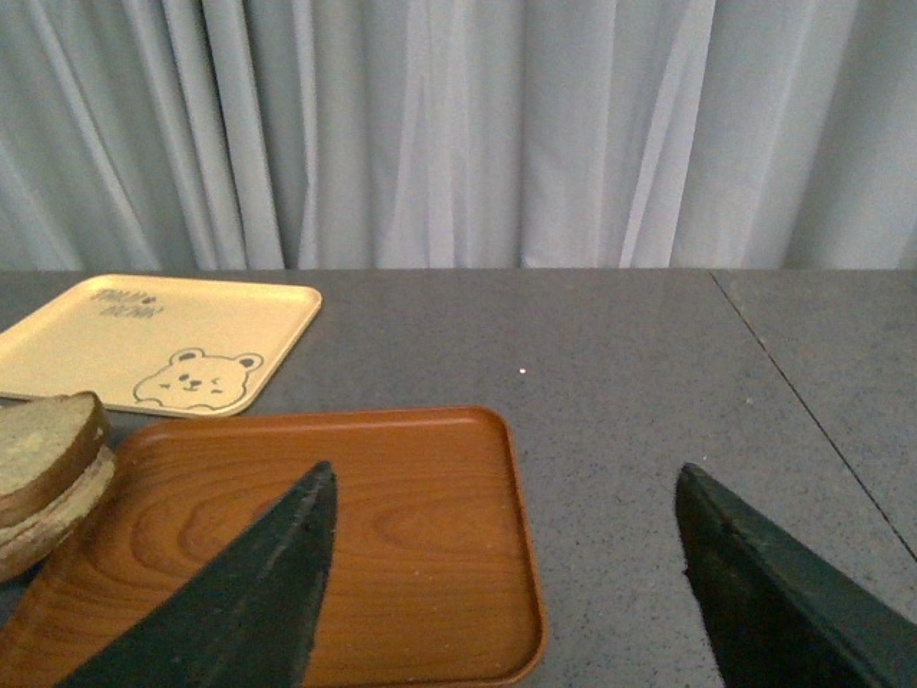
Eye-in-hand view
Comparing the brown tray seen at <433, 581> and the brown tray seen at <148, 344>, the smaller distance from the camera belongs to the brown tray seen at <433, 581>.
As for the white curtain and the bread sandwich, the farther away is the white curtain.
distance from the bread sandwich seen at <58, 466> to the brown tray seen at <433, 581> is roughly 23.2 centimeters
